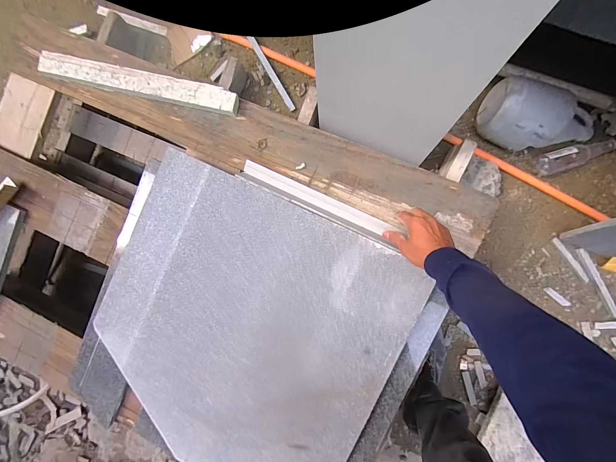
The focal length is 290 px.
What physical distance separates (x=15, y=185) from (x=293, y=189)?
0.673 meters

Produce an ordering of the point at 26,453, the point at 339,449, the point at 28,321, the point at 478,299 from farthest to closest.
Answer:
1. the point at 26,453
2. the point at 28,321
3. the point at 339,449
4. the point at 478,299

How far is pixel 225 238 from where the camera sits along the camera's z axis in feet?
1.969

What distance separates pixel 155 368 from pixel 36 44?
2.603 feet

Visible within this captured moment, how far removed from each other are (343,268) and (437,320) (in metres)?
0.205

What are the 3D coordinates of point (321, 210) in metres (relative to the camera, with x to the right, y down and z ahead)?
(0.027, -0.043, 0.604)

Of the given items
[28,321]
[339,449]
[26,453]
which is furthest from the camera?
[26,453]

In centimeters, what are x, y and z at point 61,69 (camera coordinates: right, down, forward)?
(-55.3, -36.1, 64.2)

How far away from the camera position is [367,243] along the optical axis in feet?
1.855

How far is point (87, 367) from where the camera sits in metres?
0.665

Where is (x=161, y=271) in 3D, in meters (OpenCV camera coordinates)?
(-0.320, 0.088, 0.619)

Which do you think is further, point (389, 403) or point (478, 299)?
point (389, 403)

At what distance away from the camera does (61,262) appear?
40.33 inches

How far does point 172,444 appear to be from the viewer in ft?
2.029

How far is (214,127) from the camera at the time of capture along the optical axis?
2.070 ft

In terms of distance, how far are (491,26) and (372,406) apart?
680 mm

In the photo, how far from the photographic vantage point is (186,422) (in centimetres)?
61.5

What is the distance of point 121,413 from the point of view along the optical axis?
0.674m

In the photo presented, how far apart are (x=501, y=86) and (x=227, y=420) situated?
98.4 cm

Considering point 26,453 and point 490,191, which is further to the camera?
point 26,453

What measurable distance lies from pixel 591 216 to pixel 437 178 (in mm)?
507

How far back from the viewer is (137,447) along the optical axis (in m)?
1.001

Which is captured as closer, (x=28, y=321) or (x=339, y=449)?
(x=339, y=449)
